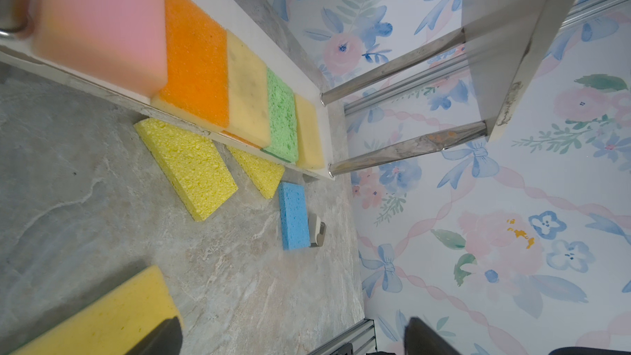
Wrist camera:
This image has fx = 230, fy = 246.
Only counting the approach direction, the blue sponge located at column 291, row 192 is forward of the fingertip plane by 353 mm.
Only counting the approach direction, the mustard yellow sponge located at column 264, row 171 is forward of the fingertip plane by 308 mm.
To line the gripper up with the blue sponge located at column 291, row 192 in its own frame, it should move 2 mm left and 116 mm down.
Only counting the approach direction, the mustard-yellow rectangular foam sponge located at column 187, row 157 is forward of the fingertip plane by 207 mm.
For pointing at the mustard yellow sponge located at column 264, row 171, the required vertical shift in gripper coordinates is down.
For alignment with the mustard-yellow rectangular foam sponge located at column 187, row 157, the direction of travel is left.
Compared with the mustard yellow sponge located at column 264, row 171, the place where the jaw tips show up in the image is lower.
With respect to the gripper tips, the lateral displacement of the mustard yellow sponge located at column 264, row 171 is 48 mm left.
